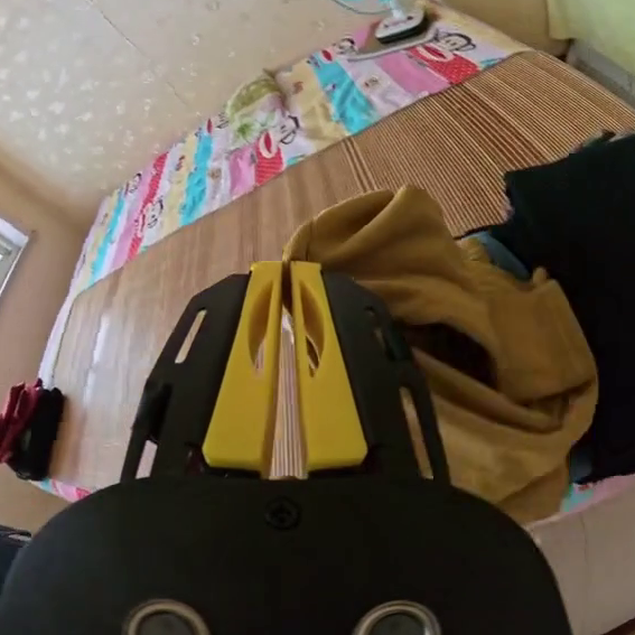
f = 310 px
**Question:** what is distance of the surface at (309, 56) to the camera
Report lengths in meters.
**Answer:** 1.162

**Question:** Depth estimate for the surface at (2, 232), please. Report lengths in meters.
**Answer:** 1.330

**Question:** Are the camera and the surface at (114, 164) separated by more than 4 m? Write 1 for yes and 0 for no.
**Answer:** 0

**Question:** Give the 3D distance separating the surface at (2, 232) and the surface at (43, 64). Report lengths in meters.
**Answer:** 1.123

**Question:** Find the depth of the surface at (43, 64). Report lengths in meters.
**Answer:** 0.844

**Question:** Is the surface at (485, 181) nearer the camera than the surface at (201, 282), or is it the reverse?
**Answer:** surface at (485, 181)

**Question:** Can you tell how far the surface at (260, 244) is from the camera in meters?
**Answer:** 0.823

